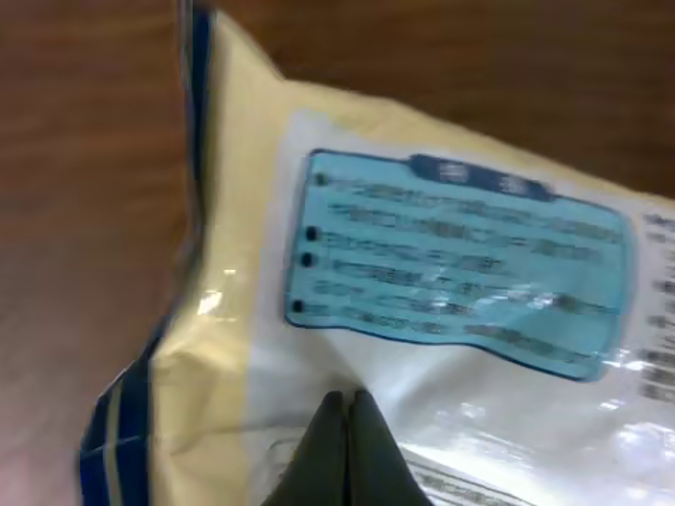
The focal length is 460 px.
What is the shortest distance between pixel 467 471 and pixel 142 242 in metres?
0.086

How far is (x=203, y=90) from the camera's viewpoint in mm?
94

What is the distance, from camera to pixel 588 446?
0.098 meters

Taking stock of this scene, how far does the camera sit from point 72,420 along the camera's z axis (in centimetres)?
10.4

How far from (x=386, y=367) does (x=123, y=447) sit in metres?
0.063

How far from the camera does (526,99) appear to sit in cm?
11.0

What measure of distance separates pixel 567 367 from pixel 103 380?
101 mm

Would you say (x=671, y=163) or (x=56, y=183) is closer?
(x=56, y=183)

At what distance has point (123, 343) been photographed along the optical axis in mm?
103

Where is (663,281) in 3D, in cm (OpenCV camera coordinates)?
(6.9, 0.6, 9.4)

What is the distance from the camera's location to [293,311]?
9.1cm

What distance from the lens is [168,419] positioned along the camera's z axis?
0.100 meters

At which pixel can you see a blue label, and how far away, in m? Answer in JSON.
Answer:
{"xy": [463, 267], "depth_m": 0.090}

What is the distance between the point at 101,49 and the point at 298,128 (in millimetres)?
43

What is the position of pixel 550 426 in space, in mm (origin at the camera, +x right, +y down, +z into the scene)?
(46, 37, 96)

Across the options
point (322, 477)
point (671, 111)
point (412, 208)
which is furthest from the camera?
point (671, 111)

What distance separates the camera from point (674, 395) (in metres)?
0.097

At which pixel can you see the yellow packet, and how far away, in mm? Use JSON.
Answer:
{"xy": [245, 211], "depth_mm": 92}

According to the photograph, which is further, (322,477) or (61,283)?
(61,283)
